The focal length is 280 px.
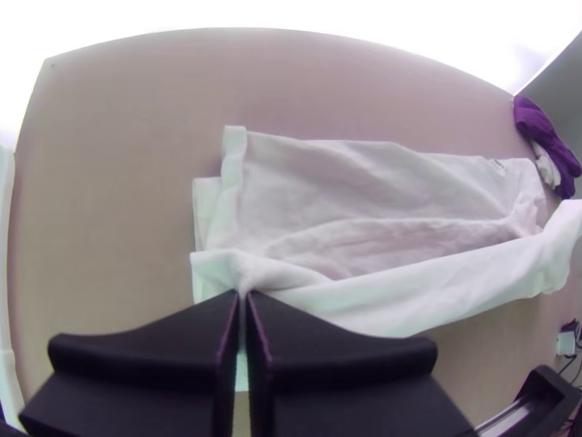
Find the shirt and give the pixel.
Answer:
[374,194]

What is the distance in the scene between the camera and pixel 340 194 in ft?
0.792

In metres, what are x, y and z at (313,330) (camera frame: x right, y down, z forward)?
(0.006, 0.027, 0.064)

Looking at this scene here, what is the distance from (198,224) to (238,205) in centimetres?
4.0

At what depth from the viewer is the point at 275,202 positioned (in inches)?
8.76

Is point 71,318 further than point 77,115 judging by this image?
No

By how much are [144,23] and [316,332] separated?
47.0 centimetres

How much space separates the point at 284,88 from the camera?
1.008 ft

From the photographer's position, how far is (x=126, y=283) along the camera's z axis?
0.198 metres

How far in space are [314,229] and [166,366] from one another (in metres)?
0.187

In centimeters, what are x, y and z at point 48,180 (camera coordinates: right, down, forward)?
(-23.9, -4.1, 19.8)

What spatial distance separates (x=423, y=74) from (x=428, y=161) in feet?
0.800

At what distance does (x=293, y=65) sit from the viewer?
1.070 ft

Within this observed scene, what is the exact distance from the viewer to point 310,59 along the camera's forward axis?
340 millimetres

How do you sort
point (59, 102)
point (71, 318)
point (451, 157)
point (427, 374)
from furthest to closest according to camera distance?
point (451, 157)
point (59, 102)
point (71, 318)
point (427, 374)

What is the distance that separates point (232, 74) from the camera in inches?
11.62

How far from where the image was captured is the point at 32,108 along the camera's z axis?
21.1cm

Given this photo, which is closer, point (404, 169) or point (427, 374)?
point (427, 374)

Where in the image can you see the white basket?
(2,268)
